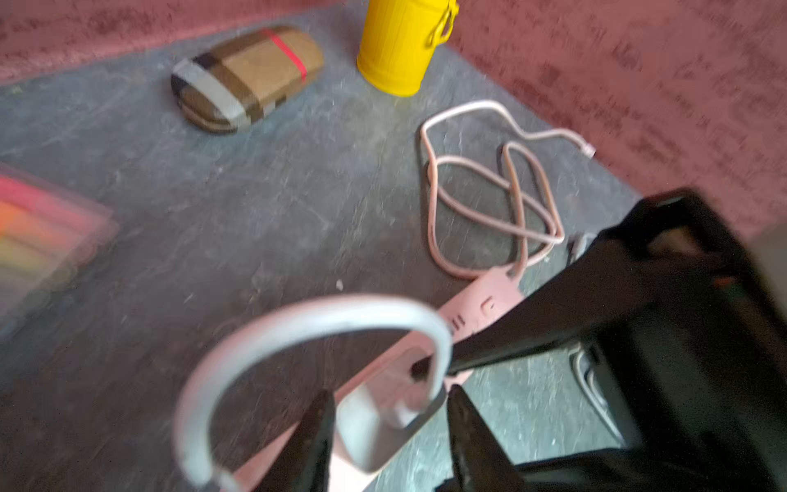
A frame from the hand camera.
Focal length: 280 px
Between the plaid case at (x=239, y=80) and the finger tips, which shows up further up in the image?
The plaid case at (x=239, y=80) is further up in the image.
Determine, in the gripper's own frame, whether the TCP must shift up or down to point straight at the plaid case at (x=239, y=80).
Move the gripper up.
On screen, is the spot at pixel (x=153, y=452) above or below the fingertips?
The spot at pixel (x=153, y=452) appears below the fingertips in the photo.
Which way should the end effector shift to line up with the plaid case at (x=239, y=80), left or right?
For the plaid case at (x=239, y=80), it's left.
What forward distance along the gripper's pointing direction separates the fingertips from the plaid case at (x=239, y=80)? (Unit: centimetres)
I'd say 20.9 centimetres.
